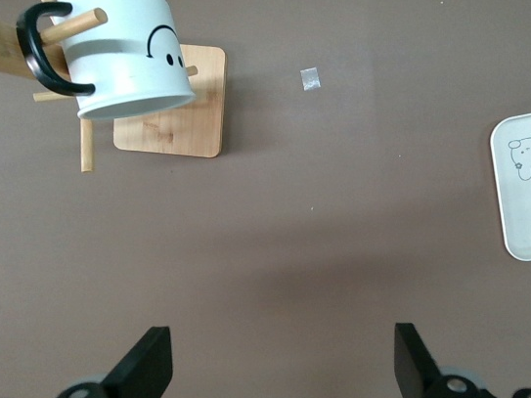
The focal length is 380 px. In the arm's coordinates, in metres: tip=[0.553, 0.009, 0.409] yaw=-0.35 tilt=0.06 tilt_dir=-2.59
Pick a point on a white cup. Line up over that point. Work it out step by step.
White cup: pixel (124, 63)
Going straight down, the gripper lands at: (313, 193)
Offset right in the picture ≈ -0.128 m
Offset up in the picture ≈ 0.143 m
Picture right, in the arm's axes = (cos(yaw), sin(yaw)) = (cos(-0.35), sin(-0.35)) = (0.939, -0.343)
Picture up, in the arm's axes = (-sin(yaw), cos(yaw)) = (0.343, 0.939)
Move = offset right · picture right + offset up · picture up = -0.128 · (0.939, -0.343) + 0.143 · (0.343, 0.939) = (-0.071, 0.178) m
Goal = tip + move = (0.553, 0.009) + (-0.071, 0.178) = (0.482, 0.187) m
Distance to move = √((-0.071)² + 0.178²) = 0.192 m
Lined up before moving (within 0.02 m)? 0.192 ≥ 0.02, so no
